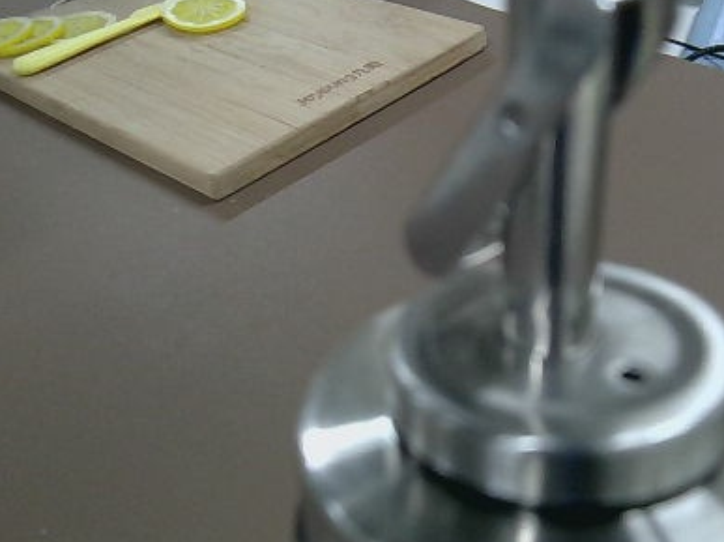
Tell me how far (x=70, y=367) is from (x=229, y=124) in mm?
189

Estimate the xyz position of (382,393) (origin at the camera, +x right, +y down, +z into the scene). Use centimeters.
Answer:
(0.5, 3.2, 22.5)

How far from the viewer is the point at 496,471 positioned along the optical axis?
0.178m

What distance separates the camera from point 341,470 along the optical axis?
21.3 centimetres

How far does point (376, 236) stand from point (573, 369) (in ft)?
0.859

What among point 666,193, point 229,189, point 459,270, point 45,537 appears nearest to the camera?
point 459,270

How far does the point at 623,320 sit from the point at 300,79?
1.310ft

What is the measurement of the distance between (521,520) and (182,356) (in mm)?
230

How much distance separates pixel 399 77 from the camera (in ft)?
1.805

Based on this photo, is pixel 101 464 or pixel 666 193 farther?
pixel 666 193

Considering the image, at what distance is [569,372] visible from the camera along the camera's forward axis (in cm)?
18.4

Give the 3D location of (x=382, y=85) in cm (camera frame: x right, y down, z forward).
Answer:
(1.3, -11.6, 54.3)

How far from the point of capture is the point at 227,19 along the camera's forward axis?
0.638 m

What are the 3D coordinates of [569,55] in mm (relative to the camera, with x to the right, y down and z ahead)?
(35, -36, 142)

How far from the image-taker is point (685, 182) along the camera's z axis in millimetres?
444

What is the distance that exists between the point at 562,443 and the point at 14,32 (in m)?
0.599

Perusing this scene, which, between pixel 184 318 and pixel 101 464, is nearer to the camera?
pixel 101 464

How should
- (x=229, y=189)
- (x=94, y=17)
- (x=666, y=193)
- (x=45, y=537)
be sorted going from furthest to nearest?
(x=94, y=17) → (x=229, y=189) → (x=666, y=193) → (x=45, y=537)

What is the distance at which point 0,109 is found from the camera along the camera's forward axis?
616mm

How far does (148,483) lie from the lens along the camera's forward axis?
0.332 metres

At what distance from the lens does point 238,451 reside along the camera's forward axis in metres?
0.339

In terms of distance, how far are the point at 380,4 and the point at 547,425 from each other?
0.525 m

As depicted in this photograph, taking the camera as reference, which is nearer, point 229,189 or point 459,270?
point 459,270
